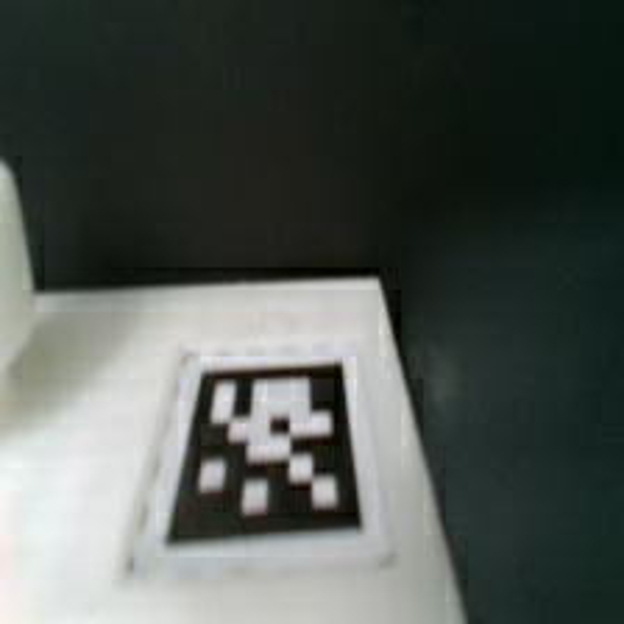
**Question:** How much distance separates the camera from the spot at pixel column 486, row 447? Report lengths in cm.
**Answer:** about 9.2 cm

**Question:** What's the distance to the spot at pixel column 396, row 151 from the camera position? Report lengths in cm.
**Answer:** about 7.5 cm

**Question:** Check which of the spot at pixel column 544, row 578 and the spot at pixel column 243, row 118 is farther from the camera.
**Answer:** the spot at pixel column 544, row 578

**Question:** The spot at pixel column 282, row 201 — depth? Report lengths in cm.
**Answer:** about 7.7 cm

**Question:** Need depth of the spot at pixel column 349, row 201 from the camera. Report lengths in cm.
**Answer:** about 7.7 cm

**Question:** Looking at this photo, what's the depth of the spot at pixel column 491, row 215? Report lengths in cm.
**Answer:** about 7.9 cm

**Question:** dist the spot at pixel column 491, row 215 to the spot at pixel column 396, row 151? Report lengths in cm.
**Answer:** about 1.9 cm

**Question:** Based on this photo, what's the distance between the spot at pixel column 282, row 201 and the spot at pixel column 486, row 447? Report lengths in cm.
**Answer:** about 5.2 cm

